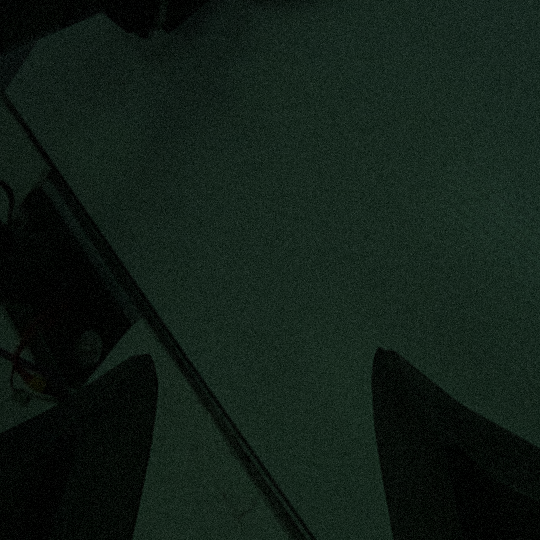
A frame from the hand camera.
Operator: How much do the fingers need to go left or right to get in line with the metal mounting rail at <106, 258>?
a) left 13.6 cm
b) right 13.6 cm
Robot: a)
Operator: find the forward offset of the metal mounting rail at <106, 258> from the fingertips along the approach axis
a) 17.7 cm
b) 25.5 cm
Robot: b)
